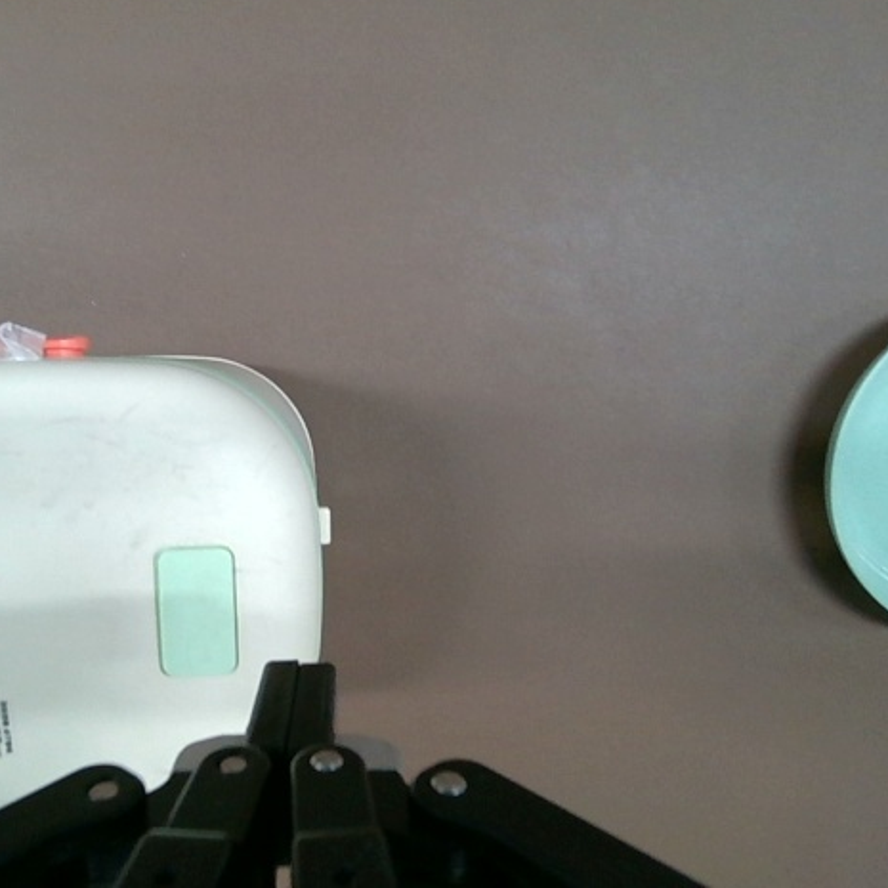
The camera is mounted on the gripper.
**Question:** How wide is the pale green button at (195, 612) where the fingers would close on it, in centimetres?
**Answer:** 2.5 centimetres

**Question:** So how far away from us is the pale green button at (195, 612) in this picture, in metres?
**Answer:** 0.241 metres

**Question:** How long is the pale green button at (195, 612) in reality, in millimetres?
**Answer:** 45 millimetres

